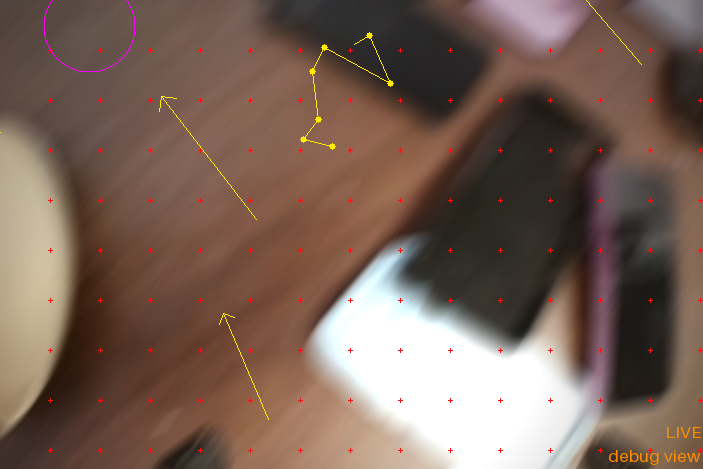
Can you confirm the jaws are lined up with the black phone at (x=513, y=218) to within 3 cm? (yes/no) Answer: No
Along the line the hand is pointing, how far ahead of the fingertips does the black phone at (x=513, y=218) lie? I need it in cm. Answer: 16.5
